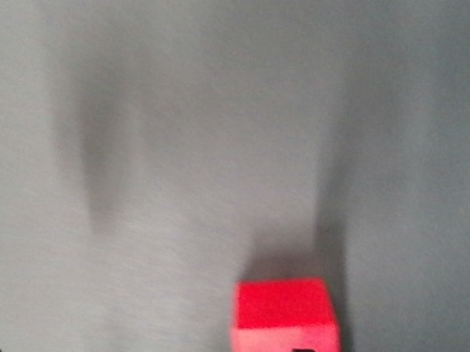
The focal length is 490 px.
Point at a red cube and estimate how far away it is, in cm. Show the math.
Position in the image: (280, 315)
Edge pixels: (232, 348), (338, 341)
Span in the image = sqrt((338 - 232)**2 + (348 - 341)**2) = 106 px
Actual span ~ 3.5 cm
Depth = focal length * actual span / span in the image = 490 * 3.5 / 106 = 16.2 cm
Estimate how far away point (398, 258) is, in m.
0.187
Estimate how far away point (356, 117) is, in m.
0.175
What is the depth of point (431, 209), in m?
0.180
